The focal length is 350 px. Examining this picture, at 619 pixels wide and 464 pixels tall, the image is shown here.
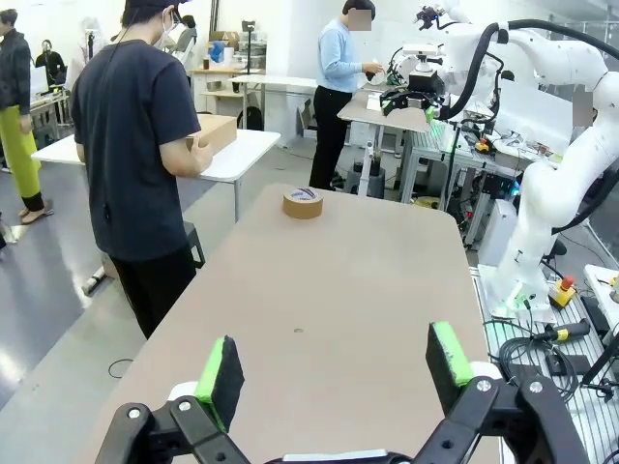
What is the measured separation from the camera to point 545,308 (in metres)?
0.854

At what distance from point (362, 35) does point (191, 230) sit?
4.221m

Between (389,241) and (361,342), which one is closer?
(361,342)

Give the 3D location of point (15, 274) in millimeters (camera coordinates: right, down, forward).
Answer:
(-2030, 262, 1819)

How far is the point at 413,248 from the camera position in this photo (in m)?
0.850

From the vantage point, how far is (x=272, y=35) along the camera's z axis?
3.454 meters

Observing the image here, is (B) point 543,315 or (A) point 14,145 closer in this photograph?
(B) point 543,315

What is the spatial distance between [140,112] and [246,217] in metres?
0.390

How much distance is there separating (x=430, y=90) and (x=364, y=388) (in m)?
0.602

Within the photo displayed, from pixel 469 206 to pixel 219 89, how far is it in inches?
124.87

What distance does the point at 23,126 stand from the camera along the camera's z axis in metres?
1.890

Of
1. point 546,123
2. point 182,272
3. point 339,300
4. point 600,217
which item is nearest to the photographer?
point 339,300

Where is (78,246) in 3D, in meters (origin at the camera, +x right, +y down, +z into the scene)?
(-1.651, 0.076, 2.156)

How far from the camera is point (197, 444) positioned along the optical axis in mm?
80

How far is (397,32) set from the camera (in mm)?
4317

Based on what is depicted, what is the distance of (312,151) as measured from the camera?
4.068 metres

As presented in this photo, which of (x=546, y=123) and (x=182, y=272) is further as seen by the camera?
(x=546, y=123)

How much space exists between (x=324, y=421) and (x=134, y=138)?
0.765 metres

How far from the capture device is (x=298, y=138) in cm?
419.3

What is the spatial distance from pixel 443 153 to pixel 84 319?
2.438 metres

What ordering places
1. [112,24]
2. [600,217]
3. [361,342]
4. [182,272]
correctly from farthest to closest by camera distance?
[112,24], [600,217], [182,272], [361,342]

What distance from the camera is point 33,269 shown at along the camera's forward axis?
1.886 metres

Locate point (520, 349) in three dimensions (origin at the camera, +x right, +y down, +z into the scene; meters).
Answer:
(0.547, 0.289, 0.746)
